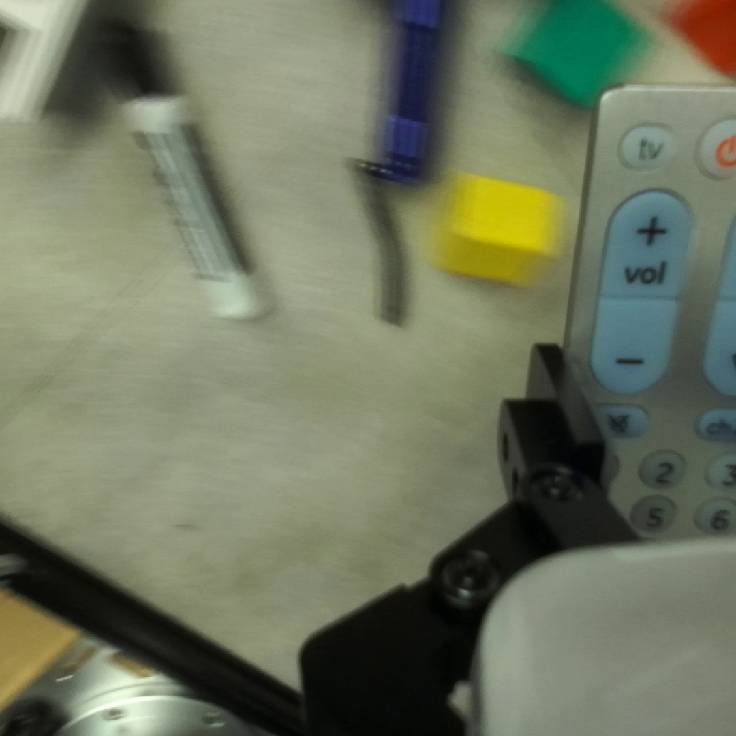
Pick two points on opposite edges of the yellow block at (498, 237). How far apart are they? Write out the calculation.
Real span ≈ 3.9 cm
Opposite edges: (490, 278), (509, 182)
Span in pixels = √((509 - 490)² + (278 - 182)²) = 98 px
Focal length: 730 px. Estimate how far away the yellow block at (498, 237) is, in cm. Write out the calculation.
Distance from the camera = focal length × real span / span in pixels = 730 × 3.9 / 98 = 29.1 cm
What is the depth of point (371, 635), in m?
0.097
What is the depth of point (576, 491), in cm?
11.2
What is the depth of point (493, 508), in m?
0.406
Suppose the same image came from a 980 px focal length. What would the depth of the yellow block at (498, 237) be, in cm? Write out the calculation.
Distance from the camera = focal length × real span / span in pixels = 980 × 3.9 / 98 = 39.0 cm
